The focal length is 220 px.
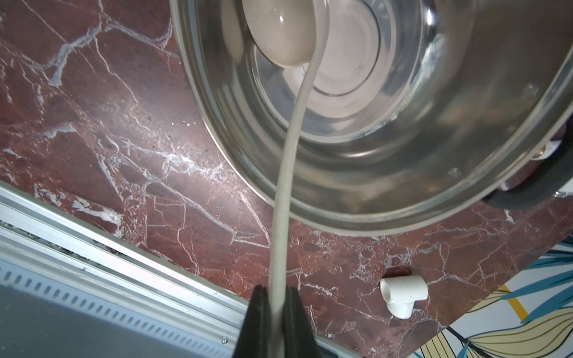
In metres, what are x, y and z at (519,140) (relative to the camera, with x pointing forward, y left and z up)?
(0.166, -0.173, 0.027)

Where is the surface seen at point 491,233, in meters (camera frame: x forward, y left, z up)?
(0.373, -0.340, -0.085)

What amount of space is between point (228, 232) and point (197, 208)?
0.170 feet

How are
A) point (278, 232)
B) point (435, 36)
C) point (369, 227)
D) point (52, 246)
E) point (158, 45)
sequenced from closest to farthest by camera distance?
1. point (278, 232)
2. point (369, 227)
3. point (158, 45)
4. point (435, 36)
5. point (52, 246)

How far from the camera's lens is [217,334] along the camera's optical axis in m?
0.359

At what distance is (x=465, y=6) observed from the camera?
18.8 centimetres

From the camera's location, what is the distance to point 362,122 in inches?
10.09

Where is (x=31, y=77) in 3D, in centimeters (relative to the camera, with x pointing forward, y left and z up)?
(19.0, 23.7, 8.9)

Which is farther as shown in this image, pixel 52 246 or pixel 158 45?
pixel 52 246

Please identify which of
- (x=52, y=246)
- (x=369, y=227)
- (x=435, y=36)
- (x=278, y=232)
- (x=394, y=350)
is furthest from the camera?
(x=394, y=350)

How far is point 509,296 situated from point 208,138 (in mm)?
660

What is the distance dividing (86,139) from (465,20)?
1.243 ft

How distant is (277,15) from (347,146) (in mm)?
143

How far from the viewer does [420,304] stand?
0.420 m

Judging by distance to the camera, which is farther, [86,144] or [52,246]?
[52,246]

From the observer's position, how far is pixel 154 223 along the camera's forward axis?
0.879 feet

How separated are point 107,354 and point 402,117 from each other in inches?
21.03

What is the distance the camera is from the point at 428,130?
218mm

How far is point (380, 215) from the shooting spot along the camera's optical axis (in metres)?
0.178

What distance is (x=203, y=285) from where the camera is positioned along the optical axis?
320 millimetres

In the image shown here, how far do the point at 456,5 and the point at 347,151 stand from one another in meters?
0.150

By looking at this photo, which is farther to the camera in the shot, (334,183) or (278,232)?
(334,183)

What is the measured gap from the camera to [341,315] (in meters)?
0.397
